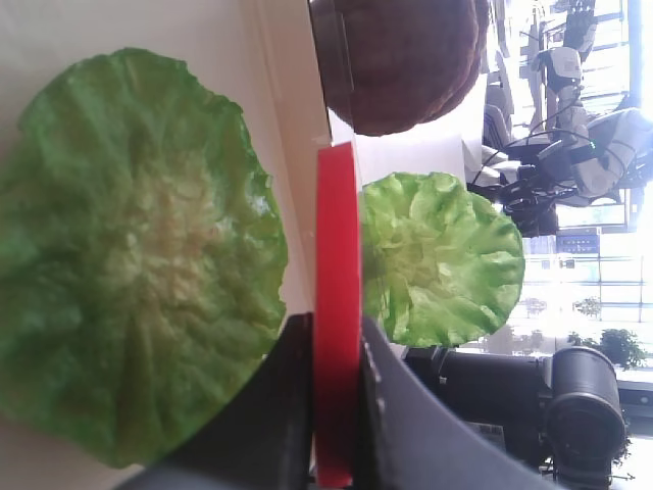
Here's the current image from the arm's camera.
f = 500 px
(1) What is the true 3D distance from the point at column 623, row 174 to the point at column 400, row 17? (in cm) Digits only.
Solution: 121.3
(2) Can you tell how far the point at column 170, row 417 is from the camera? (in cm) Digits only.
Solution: 14.9
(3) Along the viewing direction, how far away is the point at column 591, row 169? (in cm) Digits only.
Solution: 125.9
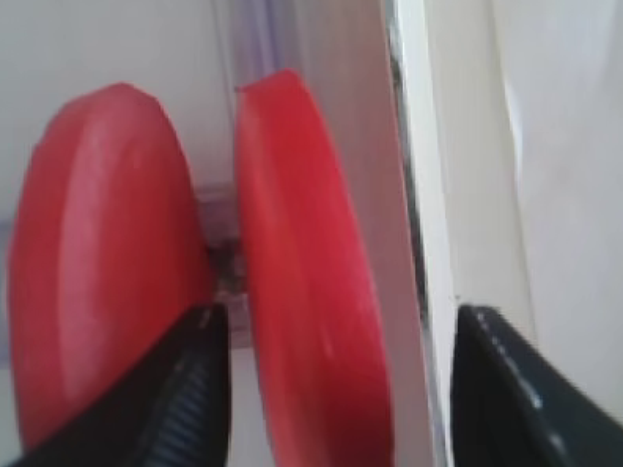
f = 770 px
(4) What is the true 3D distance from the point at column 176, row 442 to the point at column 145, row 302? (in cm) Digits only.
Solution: 3.4
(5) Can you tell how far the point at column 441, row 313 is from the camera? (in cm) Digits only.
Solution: 18.1
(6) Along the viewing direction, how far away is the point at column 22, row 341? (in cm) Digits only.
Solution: 9.6
